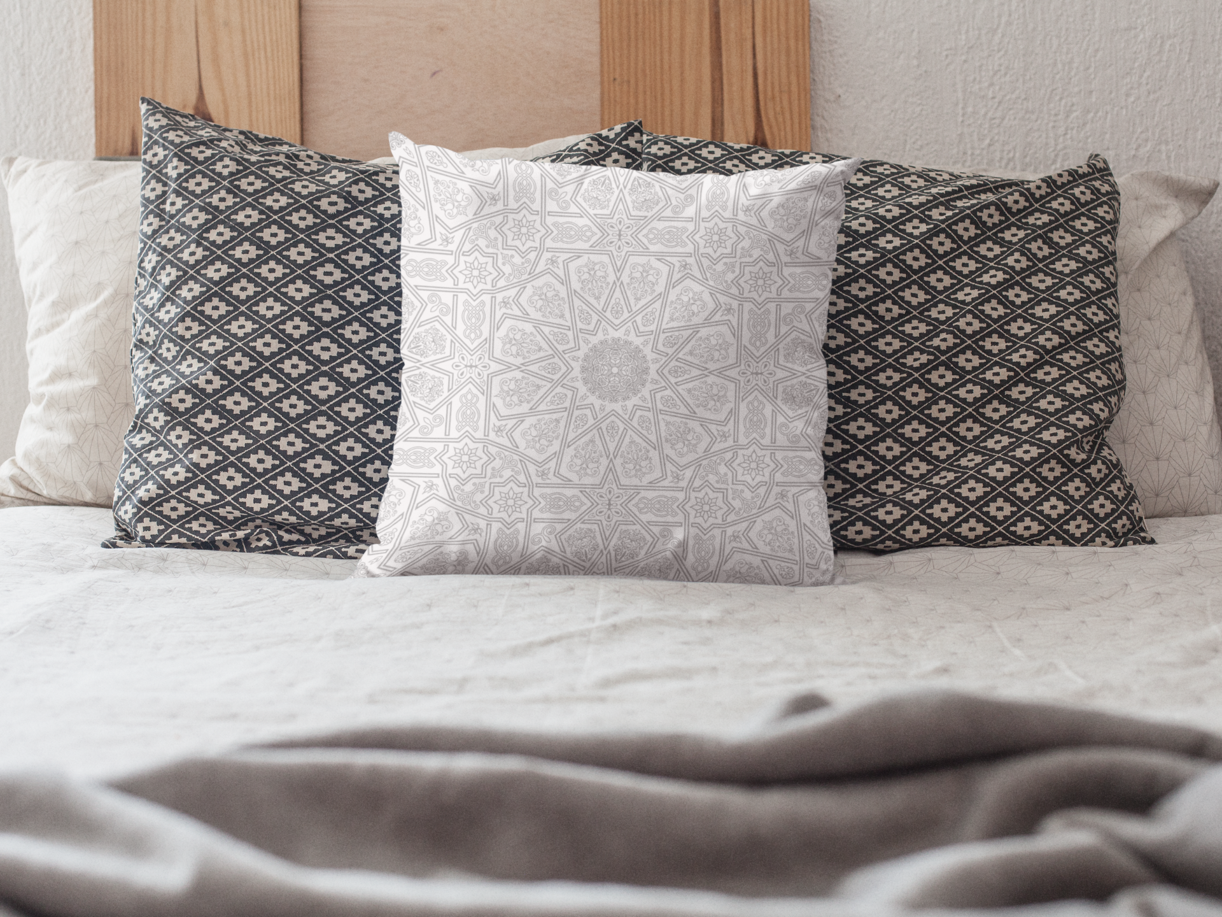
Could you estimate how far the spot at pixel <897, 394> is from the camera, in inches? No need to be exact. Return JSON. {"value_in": 55}
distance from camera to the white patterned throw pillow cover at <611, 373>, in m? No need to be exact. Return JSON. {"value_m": 1.23}
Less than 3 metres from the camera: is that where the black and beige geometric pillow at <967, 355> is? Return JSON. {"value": true}
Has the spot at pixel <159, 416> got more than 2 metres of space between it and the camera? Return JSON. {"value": false}
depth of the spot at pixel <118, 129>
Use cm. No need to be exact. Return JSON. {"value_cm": 181}
